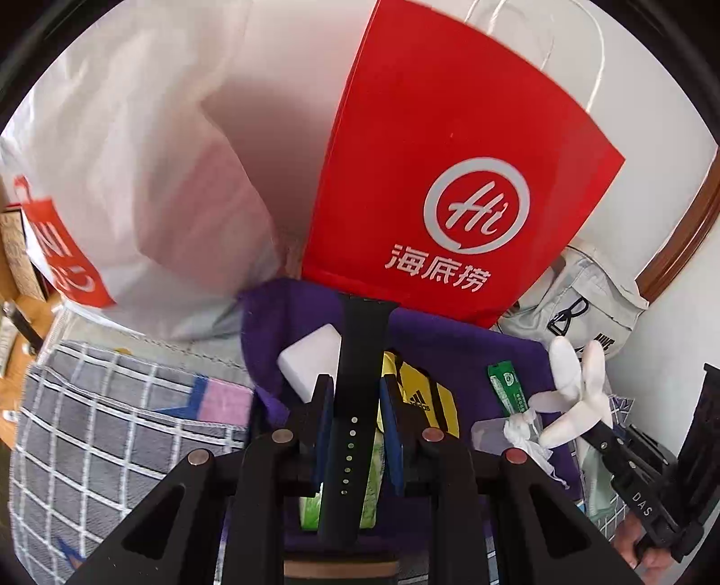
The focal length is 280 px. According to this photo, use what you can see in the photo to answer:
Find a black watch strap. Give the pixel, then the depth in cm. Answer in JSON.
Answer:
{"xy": [356, 405], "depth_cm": 12.1}

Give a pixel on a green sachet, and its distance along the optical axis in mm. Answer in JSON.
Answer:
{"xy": [506, 387], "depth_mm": 278}

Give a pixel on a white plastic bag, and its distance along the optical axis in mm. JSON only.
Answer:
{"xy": [135, 180], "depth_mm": 75}

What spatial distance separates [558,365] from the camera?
151 millimetres

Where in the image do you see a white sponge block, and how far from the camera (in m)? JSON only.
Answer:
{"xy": [311, 360], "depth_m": 0.195}

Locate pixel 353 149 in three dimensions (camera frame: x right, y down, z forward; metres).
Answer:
(-0.001, -0.102, 0.151)

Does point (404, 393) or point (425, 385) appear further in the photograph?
point (425, 385)

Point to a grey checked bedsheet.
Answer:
[113,428]

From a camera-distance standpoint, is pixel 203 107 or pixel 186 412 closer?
pixel 203 107

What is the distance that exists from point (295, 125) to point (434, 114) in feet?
0.501

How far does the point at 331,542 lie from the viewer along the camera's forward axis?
0.100 metres

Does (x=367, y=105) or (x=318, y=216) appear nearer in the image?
(x=367, y=105)

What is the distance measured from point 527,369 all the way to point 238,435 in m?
0.324

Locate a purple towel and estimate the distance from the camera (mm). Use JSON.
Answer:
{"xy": [450, 347], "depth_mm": 277}

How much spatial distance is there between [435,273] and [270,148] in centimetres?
20.3

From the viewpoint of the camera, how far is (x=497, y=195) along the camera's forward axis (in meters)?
0.166

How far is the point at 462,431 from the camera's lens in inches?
9.22

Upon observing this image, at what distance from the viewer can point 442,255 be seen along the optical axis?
21.5 centimetres

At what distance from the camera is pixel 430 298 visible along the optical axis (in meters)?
0.256

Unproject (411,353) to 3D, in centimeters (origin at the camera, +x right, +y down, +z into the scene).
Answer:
(5.5, 4.0, 26.7)

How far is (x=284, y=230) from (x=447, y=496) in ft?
0.981

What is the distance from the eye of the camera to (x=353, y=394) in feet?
0.402

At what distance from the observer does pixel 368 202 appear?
18.2 centimetres
